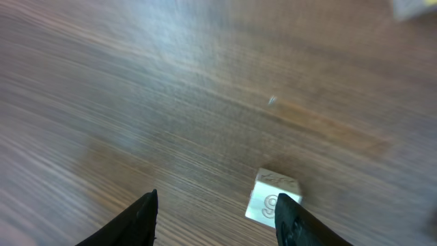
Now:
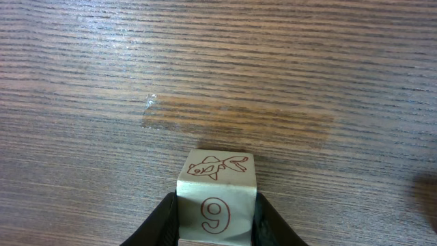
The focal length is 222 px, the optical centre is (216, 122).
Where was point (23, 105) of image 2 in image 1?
[184, 81]
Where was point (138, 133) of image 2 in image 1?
[255, 119]
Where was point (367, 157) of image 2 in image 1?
[414, 178]
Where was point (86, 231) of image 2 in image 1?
[190, 176]
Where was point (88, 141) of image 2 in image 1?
[218, 114]
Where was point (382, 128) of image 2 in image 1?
[431, 161]
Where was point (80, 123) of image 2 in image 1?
[218, 102]
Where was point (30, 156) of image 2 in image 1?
[174, 114]
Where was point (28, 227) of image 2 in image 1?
[150, 162]
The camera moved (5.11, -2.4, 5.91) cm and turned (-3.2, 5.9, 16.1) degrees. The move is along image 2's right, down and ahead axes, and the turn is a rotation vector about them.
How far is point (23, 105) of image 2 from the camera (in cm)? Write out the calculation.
Same point in image 1: (184, 81)
Lens distortion: small
Without the rotation = (184, 81) rotated by (3.2, -5.9, -16.1) degrees = (148, 81)
Parallax in x = 148 − 23 = 125 px
Pixels from centre = 148 − 216 = -68 px
Depth = (focal length × move right − pixels from centre × move ahead) ÷ parallax = (222 × 5.11 − (-68) × 5.91) ÷ 125 = (1134.42 − (-401.88)) ÷ 125 = 1536.3 ÷ 125 = 12.3 cm
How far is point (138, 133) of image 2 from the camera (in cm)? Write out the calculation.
Same point in image 1: (255, 119)
Lens distortion: small
Without the rotation = (255, 119) rotated by (3.2, -5.9, -16.1) degrees = (228, 99)
Parallax in x = 228 − 138 = 90 px
Pixels from centre = 228 − 216 = 12 px
Depth = (focal length × move right − pixels from centre × move ahead) ÷ parallax = (222 × 5.11 − 12 × 5.91) ÷ 90 = (1134.42 − 70.92) ÷ 90 = 1063.5 ÷ 90 = 11.8 cm
